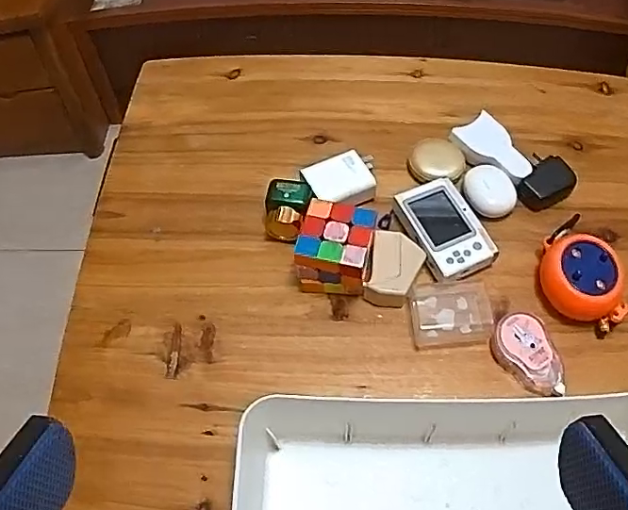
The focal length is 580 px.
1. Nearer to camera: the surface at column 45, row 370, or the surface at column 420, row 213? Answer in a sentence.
From the camera's viewpoint, the closer of the surface at column 45, row 370 and the surface at column 420, row 213 is the surface at column 420, row 213.
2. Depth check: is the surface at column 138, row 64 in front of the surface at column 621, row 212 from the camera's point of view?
no
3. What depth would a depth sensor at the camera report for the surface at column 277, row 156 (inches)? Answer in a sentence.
The depth of the surface at column 277, row 156 is 21.9 inches.
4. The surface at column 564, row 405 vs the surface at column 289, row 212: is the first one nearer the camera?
yes
